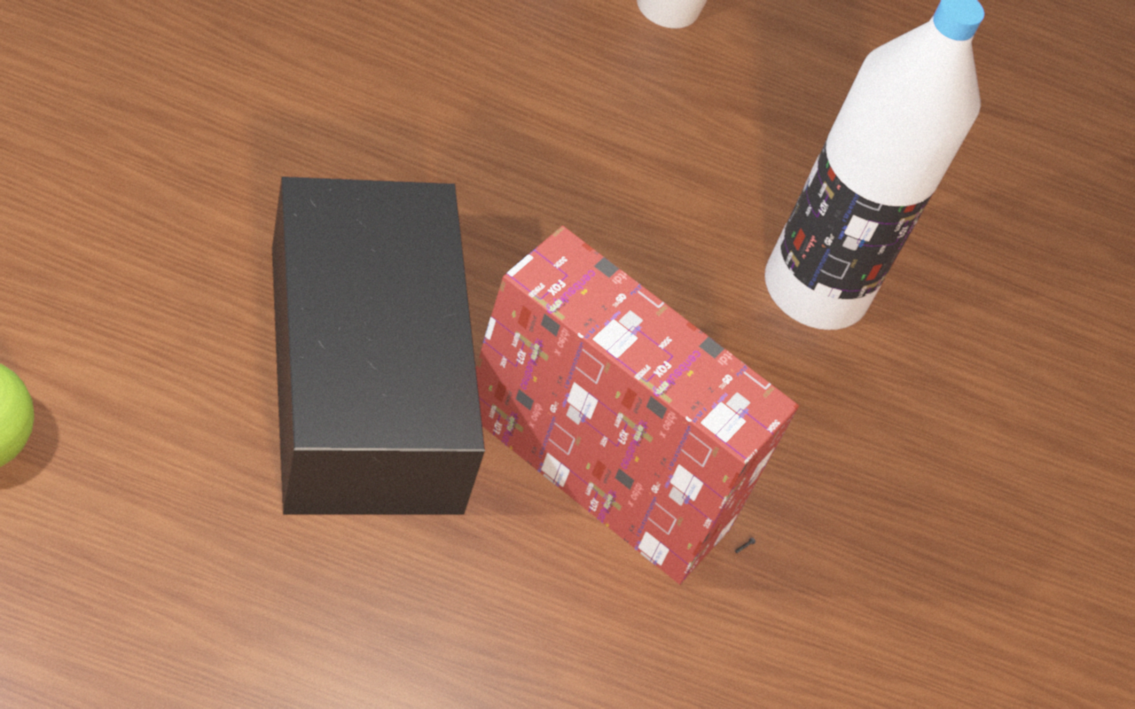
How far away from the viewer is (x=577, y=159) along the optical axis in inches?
60.78

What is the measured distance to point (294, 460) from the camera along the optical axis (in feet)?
4.074

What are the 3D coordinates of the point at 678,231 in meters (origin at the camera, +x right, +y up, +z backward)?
(0.089, 0.099, -1.522)

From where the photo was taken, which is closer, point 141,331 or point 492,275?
point 141,331

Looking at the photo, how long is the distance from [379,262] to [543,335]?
5.76 inches

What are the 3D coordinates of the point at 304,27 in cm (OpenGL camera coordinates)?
(-21.7, 27.0, -156.4)

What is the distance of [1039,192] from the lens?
1.633 meters

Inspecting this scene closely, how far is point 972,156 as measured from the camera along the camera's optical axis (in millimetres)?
1642

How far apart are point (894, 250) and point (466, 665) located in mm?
454

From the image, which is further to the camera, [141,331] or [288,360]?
[141,331]

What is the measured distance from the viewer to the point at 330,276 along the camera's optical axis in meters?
1.316

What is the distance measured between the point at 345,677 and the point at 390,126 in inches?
19.10

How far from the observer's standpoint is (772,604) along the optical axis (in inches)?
52.75

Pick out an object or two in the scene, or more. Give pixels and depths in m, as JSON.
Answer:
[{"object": "box", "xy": [373, 349], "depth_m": 1.288}]

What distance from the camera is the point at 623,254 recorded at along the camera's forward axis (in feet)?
4.908

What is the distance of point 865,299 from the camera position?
1477mm

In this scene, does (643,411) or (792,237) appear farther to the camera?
(792,237)

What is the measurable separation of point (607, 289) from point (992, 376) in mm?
399
